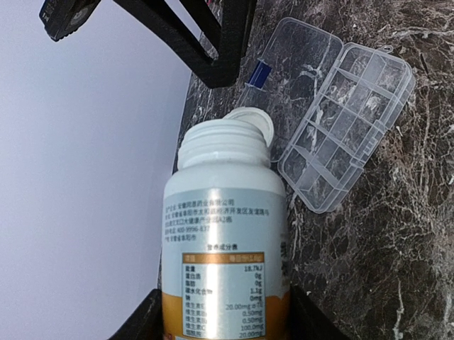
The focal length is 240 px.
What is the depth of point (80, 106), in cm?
45.3
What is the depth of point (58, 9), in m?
0.10
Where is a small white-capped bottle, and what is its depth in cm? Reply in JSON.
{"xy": [225, 287], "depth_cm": 6.4}
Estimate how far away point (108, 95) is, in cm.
48.3
